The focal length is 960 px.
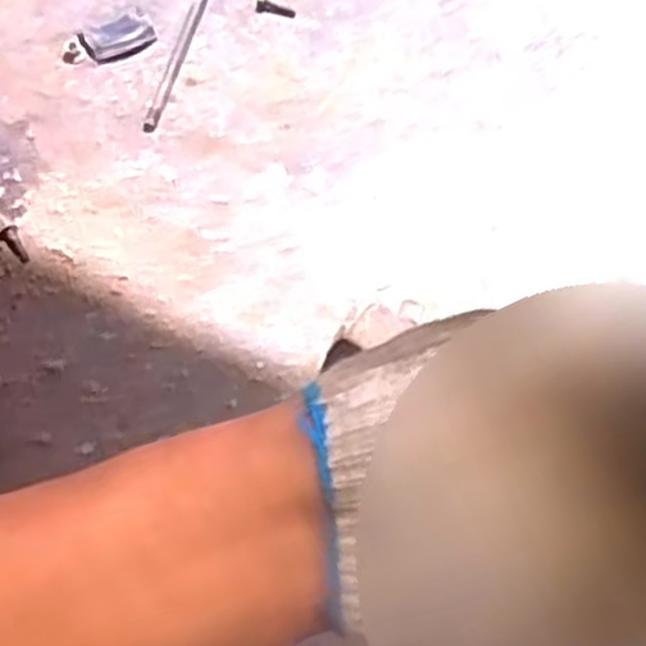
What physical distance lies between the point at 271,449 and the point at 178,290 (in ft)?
1.892

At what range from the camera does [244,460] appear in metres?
0.277

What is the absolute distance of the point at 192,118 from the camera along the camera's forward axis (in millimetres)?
949

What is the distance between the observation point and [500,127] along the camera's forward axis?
976mm

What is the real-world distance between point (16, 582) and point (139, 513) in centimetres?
4.0

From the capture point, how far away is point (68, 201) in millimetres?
876

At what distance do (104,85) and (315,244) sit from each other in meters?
0.293

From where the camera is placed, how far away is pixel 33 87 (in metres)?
0.957

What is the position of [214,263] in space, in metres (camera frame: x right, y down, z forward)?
(-0.098, -0.054, 0.860)

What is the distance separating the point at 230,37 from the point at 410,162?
0.247 metres

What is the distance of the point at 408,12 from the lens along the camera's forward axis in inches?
41.34

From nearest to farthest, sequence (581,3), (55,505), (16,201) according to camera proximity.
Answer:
1. (55,505)
2. (16,201)
3. (581,3)

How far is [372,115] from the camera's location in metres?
0.958

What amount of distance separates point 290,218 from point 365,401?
638mm

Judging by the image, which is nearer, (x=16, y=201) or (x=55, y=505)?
(x=55, y=505)

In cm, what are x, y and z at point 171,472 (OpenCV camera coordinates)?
(-4.5, 4.4, 28.4)

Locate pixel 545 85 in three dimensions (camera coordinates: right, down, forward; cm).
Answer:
(22.7, -24.6, 100.6)

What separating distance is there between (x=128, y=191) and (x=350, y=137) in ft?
0.739

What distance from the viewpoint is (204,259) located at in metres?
0.861

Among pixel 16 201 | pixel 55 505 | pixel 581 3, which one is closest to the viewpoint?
pixel 55 505

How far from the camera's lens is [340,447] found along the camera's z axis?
0.867 feet
